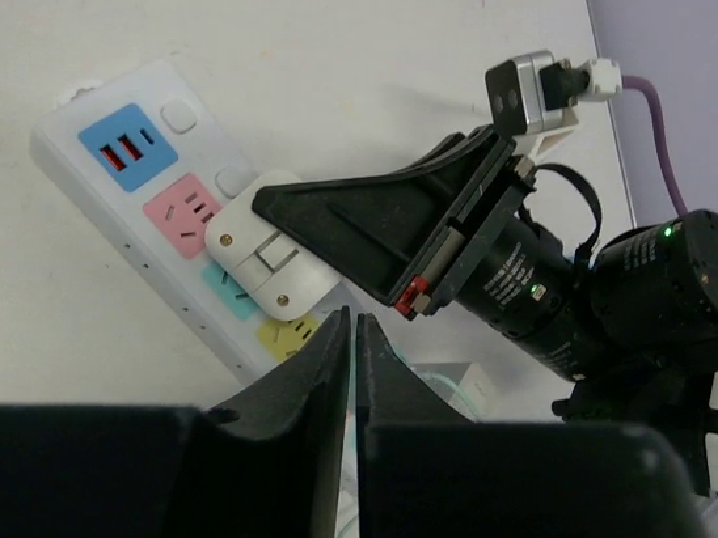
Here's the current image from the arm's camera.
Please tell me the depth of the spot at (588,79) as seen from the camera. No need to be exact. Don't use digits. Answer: twenty-four centimetres
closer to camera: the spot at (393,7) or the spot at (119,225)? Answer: the spot at (119,225)
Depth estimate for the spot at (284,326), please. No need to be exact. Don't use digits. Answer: twenty-eight centimetres
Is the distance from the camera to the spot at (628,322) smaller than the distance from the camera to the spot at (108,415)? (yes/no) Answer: no
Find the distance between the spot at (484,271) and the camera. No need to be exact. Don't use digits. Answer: twenty-five centimetres
